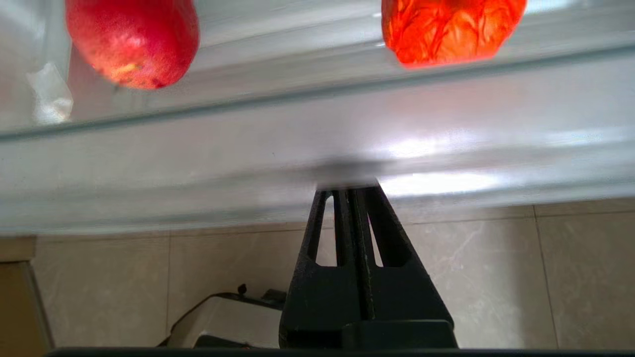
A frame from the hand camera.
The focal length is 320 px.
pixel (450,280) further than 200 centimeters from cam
No.

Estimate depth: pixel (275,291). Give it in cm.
107.5 centimeters.

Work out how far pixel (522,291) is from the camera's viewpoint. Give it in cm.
91.8 centimeters.

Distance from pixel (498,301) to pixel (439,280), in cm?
17.0 centimeters.

